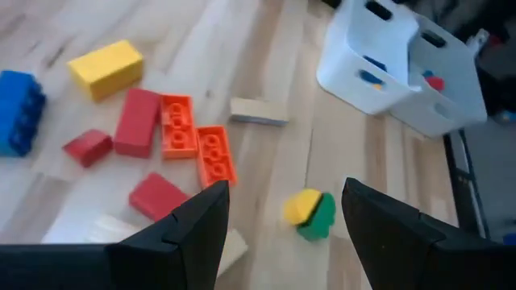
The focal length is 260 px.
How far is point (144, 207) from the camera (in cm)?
21.5
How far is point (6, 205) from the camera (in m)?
0.203
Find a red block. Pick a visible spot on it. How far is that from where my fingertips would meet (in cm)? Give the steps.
Where the fingertips would meet: at (284, 193), depth ≈ 11.0 cm
Red block: at (133, 136), depth ≈ 23.3 cm
Forward = object depth − fingertip depth = 23.3 − 11.0 = 12.3 cm
Right of the fingertips ≈ -12.4 cm
Down from the fingertips ≈ -2.9 cm
Straight-line distance = √(forward² + right² + down²) = √(12.3² + (-12.4)² + (-2.9)²) = 17.7 cm
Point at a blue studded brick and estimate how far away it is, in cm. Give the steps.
Position in the image: (22, 97)
Edges: (22, 72), (22, 155)
Size in the image = 155 − 72 = 83 px
Real size ≈ 6.9 cm
Depth = focal length × real size / size in the image = 260 × 6.9 / 83 = 21.6 cm
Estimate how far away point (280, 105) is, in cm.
33.8
